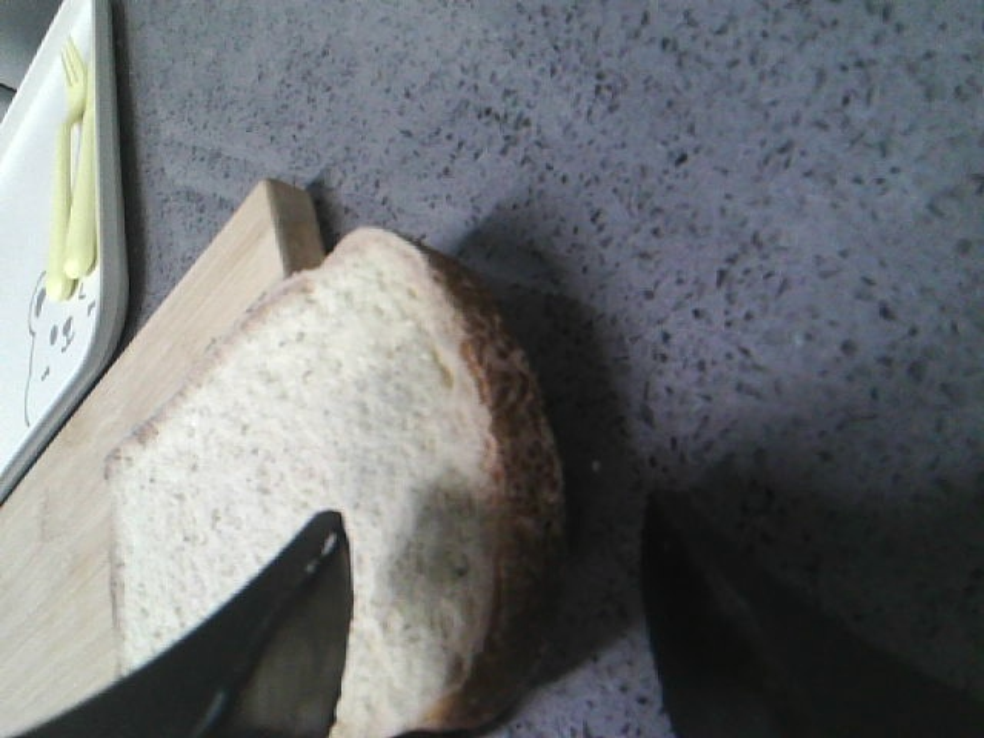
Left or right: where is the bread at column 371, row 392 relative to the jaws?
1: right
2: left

2

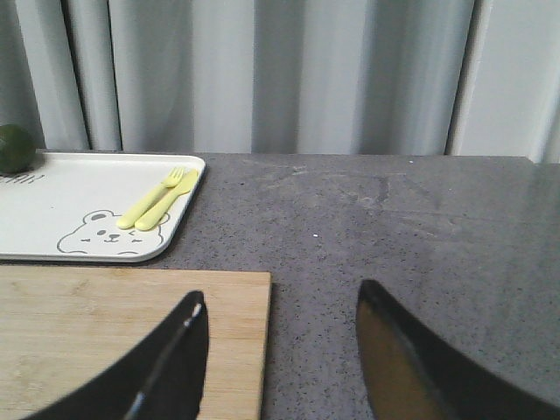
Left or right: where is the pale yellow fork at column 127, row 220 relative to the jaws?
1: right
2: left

2

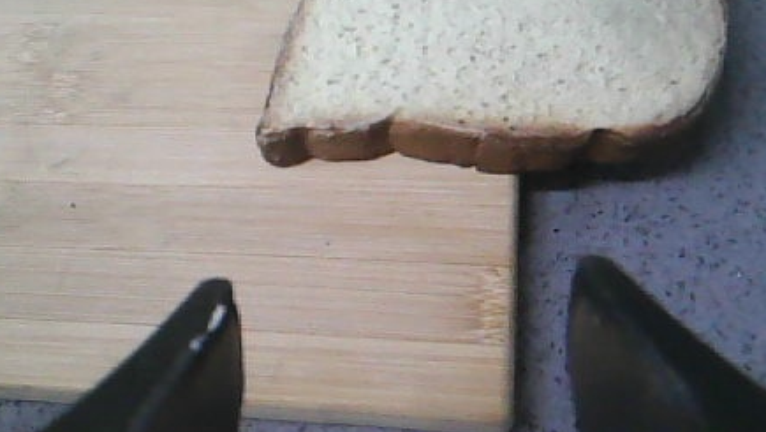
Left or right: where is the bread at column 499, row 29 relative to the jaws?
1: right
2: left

1

